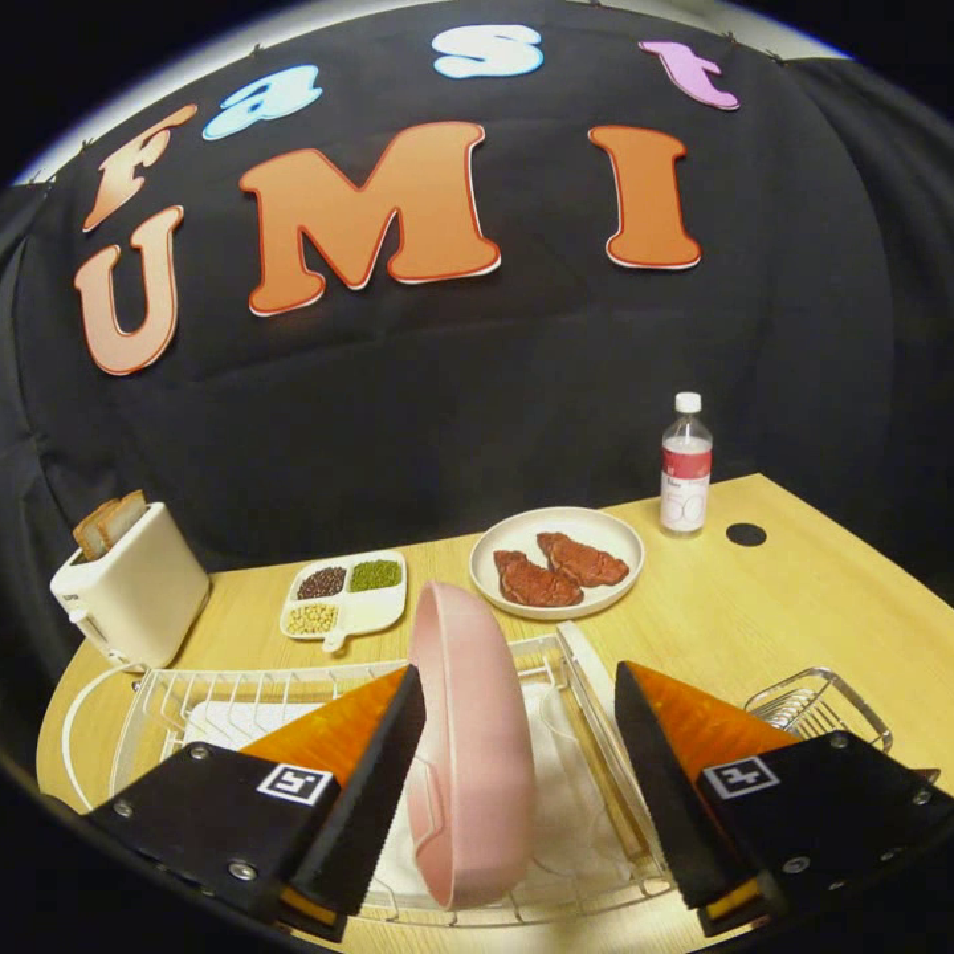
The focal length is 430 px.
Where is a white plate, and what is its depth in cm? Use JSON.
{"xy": [592, 528], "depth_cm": 52.7}
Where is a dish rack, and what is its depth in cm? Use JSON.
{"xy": [592, 793], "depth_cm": 21.3}
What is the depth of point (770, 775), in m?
0.059
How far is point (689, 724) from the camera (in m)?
0.095
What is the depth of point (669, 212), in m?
0.477
